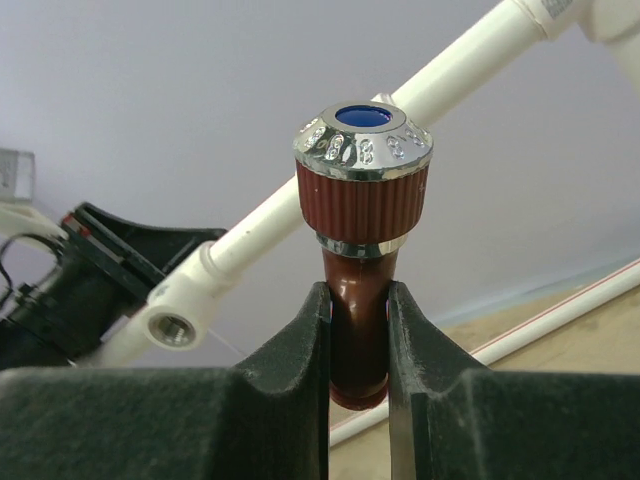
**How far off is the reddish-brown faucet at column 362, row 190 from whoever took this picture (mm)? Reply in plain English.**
The reddish-brown faucet at column 362, row 190 appears at a camera distance of 109 mm.

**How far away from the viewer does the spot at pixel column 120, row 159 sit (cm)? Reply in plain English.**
From where the picture was taken, the spot at pixel column 120, row 159 is about 71.9 cm away.

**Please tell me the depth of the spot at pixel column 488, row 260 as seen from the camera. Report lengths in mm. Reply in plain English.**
In this image, the depth of the spot at pixel column 488, row 260 is roughly 599 mm.

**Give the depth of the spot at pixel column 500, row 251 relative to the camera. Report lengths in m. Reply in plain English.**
Relative to the camera, the spot at pixel column 500, row 251 sits at a depth of 0.581 m.

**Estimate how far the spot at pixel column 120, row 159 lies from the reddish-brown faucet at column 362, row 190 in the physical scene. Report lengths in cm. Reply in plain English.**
The straight-line distance between the reddish-brown faucet at column 362, row 190 and the spot at pixel column 120, row 159 is 69.9 cm.

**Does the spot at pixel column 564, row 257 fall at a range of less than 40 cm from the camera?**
No

